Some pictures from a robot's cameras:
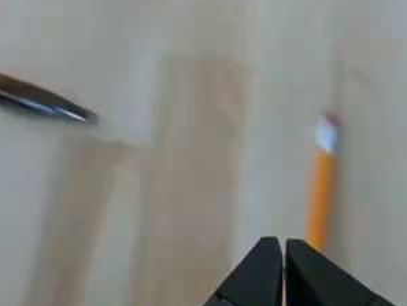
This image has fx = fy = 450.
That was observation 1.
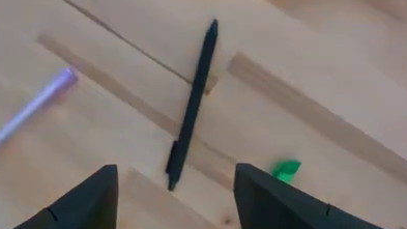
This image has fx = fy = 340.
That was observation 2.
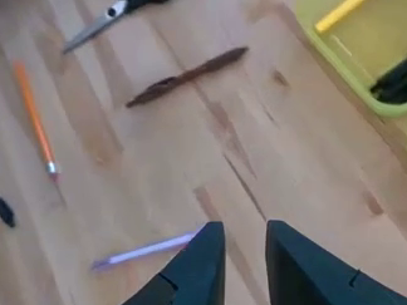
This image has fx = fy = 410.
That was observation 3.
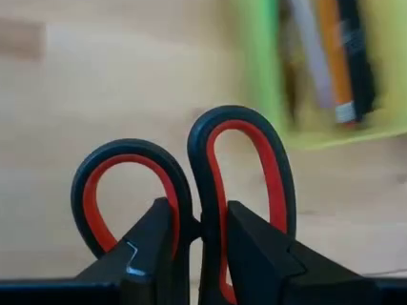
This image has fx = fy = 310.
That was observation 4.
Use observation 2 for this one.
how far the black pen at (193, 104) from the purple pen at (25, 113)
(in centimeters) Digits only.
15.1

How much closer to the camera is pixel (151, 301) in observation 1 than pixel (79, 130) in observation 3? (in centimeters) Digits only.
26.6

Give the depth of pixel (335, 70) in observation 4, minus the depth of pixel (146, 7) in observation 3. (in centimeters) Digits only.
-21.2

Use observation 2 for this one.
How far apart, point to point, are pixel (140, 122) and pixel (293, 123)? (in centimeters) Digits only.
12.5

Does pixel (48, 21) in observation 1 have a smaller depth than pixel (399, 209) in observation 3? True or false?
True.

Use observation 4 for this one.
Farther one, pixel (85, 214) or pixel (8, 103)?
pixel (8, 103)

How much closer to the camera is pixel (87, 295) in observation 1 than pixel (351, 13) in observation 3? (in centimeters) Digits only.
17.7

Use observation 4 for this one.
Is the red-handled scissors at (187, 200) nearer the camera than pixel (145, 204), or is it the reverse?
red-handled scissors at (187, 200)

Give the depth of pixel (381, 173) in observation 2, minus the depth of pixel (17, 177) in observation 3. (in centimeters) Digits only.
-19.6

